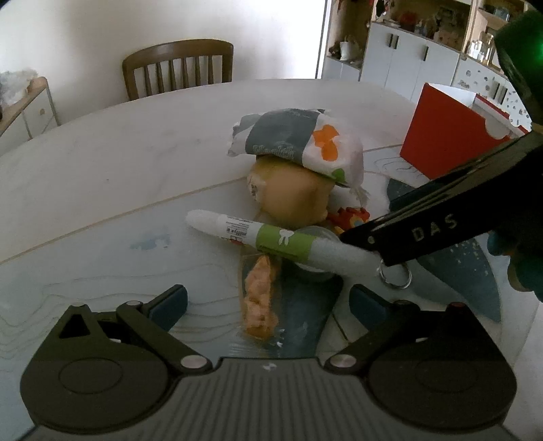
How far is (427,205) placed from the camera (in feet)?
0.328

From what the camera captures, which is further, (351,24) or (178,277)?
(351,24)

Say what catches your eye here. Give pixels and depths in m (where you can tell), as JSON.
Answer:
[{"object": "white table", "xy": [101, 163], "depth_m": 0.246}, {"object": "green band", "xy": [271, 241]}]

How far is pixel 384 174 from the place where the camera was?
0.264 meters

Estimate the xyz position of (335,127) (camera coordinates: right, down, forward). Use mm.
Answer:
(49, -75, 178)

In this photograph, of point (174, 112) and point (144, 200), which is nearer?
point (144, 200)

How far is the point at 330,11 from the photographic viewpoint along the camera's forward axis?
80.52 inches

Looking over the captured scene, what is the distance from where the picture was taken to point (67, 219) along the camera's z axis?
0.186 metres

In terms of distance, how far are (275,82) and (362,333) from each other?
18.41 inches

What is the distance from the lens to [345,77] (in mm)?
2365

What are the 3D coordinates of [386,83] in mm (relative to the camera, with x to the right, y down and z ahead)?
(1089, -1345, 1951)

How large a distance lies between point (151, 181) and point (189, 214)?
77 millimetres

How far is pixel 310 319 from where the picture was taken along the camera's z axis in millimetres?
151

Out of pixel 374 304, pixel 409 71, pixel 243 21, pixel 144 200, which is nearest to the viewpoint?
pixel 374 304

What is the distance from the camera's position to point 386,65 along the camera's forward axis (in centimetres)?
184.5

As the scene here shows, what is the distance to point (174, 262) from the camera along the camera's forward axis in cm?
17.1

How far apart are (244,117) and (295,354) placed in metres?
0.183

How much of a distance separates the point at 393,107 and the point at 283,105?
0.248 metres
